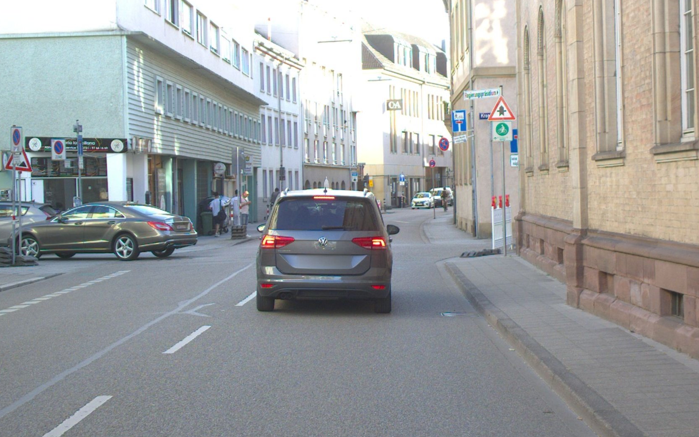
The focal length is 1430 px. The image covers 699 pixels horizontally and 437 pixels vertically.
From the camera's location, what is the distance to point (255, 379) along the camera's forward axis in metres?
11.9

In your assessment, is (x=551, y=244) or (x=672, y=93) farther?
(x=551, y=244)

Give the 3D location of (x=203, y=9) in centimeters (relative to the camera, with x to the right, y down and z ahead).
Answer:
(-581, -823, 5691)

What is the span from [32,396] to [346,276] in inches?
295

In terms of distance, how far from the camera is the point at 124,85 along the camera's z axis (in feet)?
139

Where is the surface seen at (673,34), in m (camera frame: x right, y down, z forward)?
(3.03, -1.71, 13.44)

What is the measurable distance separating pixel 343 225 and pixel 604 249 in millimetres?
3367

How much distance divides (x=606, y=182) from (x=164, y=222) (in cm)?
1871

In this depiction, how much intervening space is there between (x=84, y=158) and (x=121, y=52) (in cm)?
407

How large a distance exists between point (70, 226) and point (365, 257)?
18.7 meters

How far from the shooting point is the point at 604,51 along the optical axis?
53.9 feet

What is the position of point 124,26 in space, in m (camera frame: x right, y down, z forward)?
(-6.67, -5.65, 42.33)

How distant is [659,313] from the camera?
1376 centimetres

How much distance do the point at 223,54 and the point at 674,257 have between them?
49692mm

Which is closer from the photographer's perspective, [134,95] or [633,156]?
[633,156]

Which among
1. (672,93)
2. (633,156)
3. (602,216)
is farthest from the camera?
(602,216)

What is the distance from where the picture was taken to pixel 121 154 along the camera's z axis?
42387 mm

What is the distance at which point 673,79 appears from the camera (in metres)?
13.4

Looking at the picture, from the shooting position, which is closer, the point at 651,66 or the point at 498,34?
the point at 651,66

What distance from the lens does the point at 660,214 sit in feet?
46.0

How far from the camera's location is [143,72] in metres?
42.7

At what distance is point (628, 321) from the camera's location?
15.0 m

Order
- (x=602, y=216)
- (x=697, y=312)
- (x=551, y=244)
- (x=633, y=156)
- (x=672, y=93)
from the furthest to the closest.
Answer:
(x=551, y=244)
(x=602, y=216)
(x=633, y=156)
(x=672, y=93)
(x=697, y=312)
